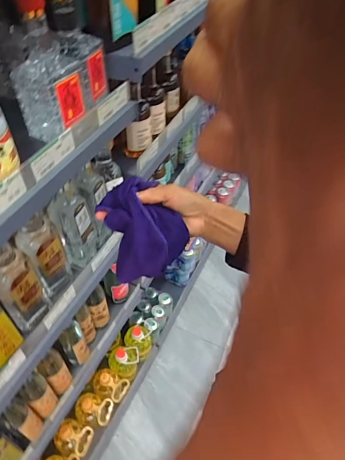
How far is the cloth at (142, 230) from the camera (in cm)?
45.5
